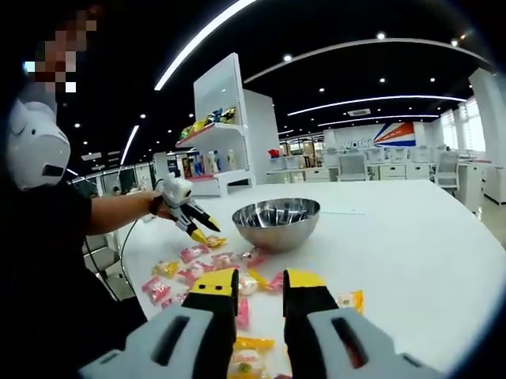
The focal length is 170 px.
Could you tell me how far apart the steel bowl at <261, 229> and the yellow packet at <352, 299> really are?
190 mm
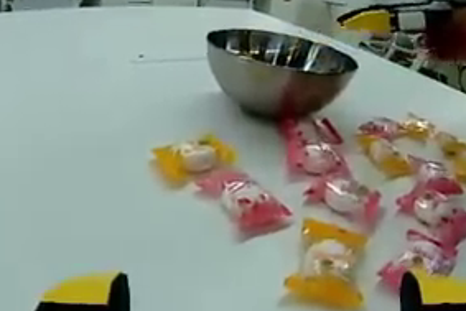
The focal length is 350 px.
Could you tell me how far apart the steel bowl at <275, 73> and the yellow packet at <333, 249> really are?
198 mm
